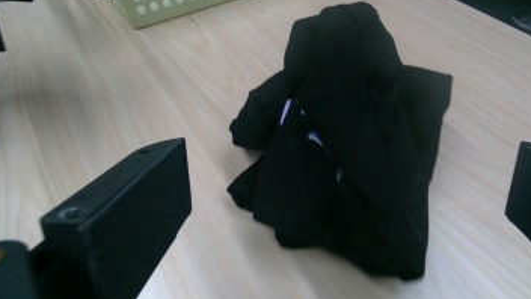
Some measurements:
Quick check: width of the fabric?

It measures about 14.6 cm.

